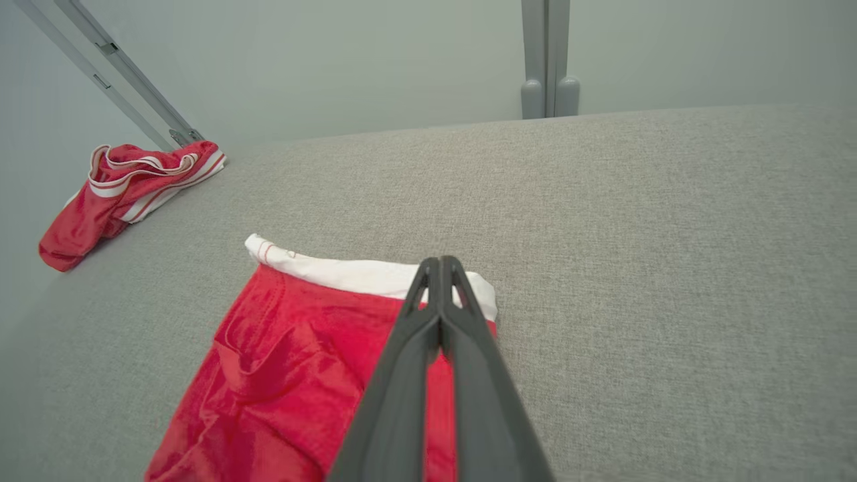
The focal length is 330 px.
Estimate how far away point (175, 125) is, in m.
0.950
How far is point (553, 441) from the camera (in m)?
0.165
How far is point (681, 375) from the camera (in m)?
0.168
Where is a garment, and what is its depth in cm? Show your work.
Location: (138, 176)
Endpoints: (95, 149), (141, 219)
Apparent size = sqrt((141 - 95)**2 + (219 - 149)**2) = 84 px
True size ~ 11.1 cm
Depth = focal length * true size / apparent size = 330 * 11.1 / 84 = 43.6 cm
